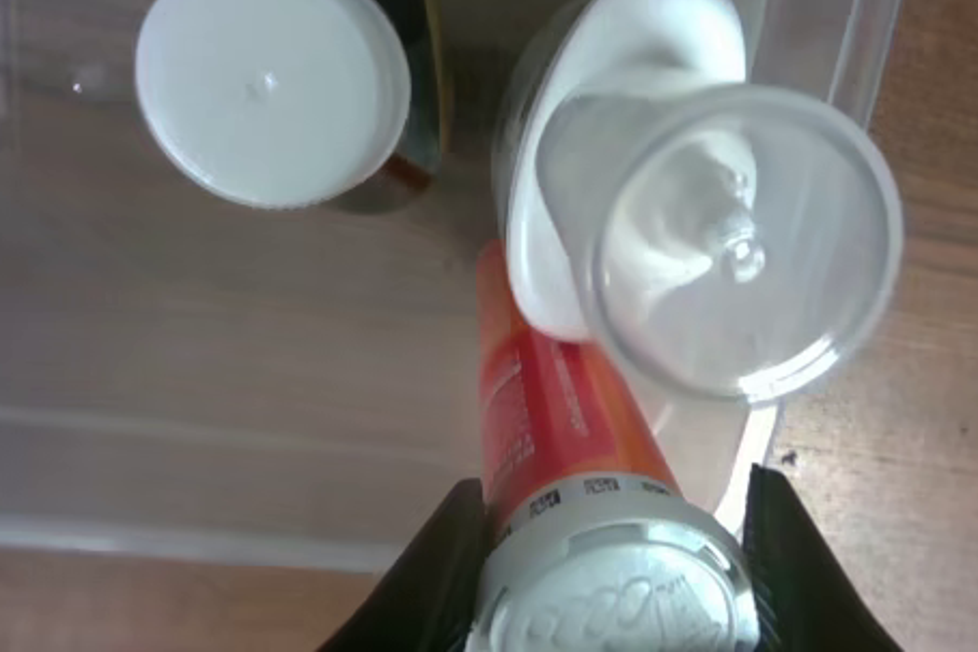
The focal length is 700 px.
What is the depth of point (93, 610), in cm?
22.7
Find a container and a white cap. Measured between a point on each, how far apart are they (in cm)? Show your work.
Container: at (184, 364), depth ~ 20.9 cm
White cap: at (270, 59), depth ~ 8.3 cm
Offset across the image ~ 9.8 cm
Depth offset = 20.9 - 8.3 = 12.6 cm
Straight-line distance = sqrt(offset across the image**2 + depth offset**2) = sqrt(9.8**2 + 12.6**2) = 16.0 cm
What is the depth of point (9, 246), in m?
0.194
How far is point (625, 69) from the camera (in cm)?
10.2
